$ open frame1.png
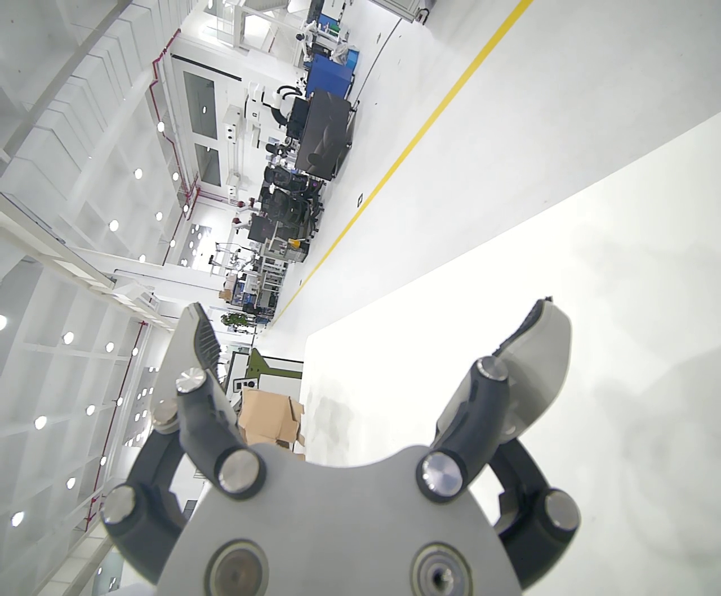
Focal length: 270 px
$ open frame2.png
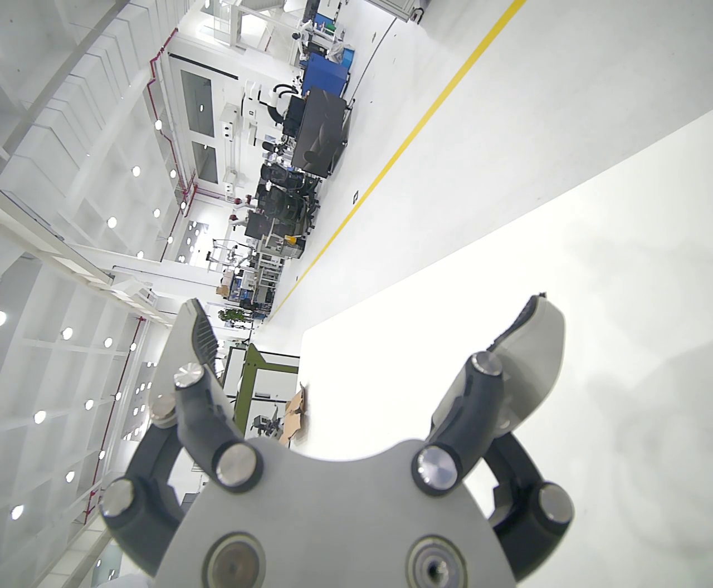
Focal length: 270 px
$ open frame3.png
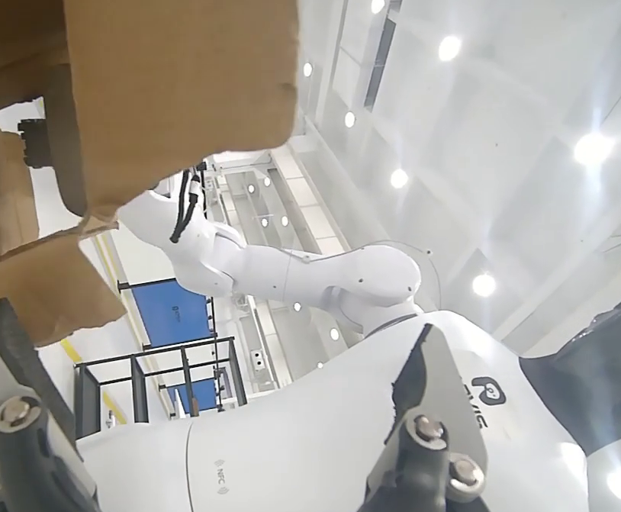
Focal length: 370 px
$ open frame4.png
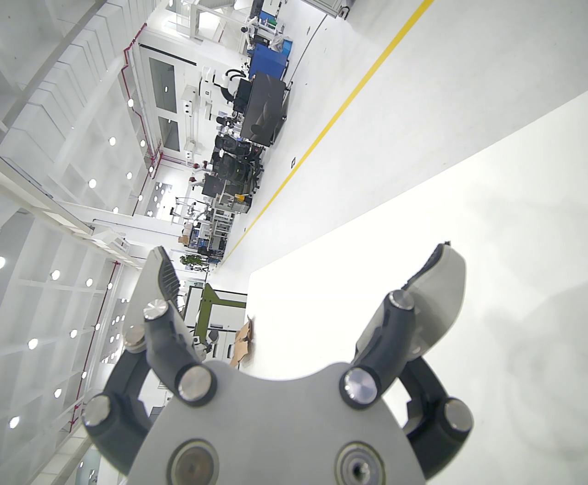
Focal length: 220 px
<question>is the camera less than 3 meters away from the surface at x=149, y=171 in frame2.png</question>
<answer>Nope.</answer>
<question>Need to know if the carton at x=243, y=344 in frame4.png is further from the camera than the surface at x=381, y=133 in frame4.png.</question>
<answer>Nope.</answer>
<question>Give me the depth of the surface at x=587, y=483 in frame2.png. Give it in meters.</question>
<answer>0.15</answer>
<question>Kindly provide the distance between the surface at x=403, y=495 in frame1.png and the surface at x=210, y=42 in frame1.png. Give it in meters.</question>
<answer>7.11</answer>
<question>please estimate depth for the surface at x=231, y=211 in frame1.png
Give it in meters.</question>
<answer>6.14</answer>
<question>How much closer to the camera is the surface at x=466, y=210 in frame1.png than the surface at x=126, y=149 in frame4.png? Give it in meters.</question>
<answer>4.49</answer>
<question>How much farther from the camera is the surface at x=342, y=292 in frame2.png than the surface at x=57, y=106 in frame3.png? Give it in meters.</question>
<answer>2.32</answer>
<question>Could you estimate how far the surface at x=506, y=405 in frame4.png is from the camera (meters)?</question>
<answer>0.13</answer>
